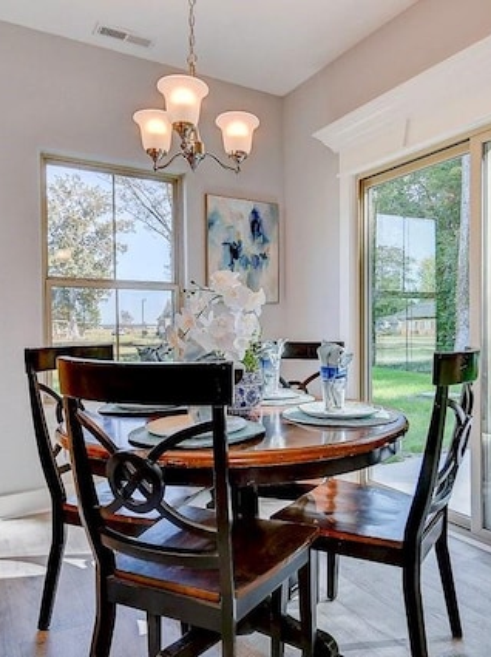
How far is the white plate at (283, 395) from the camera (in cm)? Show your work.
Opposite edges: (263, 394), (303, 394)
Physical size: about 16.3 cm
Apparent size = 303 - 263 = 40 px
Focal length: about 530 px
Distance = focal length * physical size / apparent size = 530 * 16.3 / 40 = 216.0 cm
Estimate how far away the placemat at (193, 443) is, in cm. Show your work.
Opposite edges: (127, 440), (265, 432)
Physical size: about 35.9 cm
Apparent size = sqrt((265 - 127)^2 + (440 - 432)^2) = 138 px
Distance = focal length * physical size / apparent size = 530 * 35.9 / 138 = 137.9 cm
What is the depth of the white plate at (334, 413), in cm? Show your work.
Opposite edges: (300, 410), (378, 410)
Physical size: about 25.1 cm
Apparent size = 378 - 300 = 78 px
Distance = focal length * physical size / apparent size = 530 * 25.1 / 78 = 170.6 cm
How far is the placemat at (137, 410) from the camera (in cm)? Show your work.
Opposite edges: (97, 410), (186, 410)
Physical size: about 30.2 cm
Apparent size = 186 - 97 = 89 px
Distance = focal length * physical size / apparent size = 530 * 30.2 / 89 = 179.8 cm
